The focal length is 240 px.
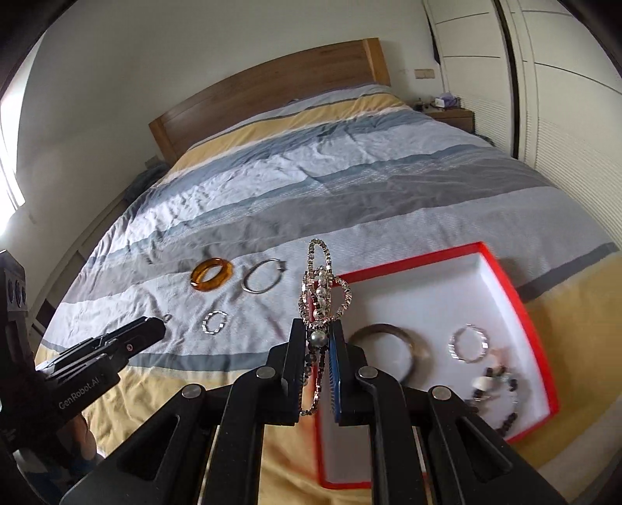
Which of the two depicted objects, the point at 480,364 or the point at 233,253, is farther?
the point at 233,253

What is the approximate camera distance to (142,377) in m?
0.257

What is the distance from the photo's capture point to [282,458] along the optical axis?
0.537 feet

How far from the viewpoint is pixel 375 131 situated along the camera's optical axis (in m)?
0.758

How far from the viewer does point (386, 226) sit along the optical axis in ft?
1.111

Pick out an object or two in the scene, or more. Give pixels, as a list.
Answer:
- dark bead bracelet [496, 392]
- beaded chain necklace [323, 288]
- dark bangle [389, 350]
- small silver hoop [469, 344]

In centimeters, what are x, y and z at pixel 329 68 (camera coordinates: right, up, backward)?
(9.0, 134.7, -123.3)

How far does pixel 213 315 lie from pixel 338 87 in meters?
1.670

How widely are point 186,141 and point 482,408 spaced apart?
2.104 meters

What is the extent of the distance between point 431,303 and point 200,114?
1.913 m

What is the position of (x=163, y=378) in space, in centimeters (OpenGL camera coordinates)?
(-21.0, -15.6, -25.2)

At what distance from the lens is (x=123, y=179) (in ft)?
4.887

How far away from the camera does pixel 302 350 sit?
9.1 centimetres

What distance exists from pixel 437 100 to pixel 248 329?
6.115 feet

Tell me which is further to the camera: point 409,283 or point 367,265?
point 367,265

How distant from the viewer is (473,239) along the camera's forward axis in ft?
0.888

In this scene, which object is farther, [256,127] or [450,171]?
[256,127]

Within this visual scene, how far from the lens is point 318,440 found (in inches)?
5.84
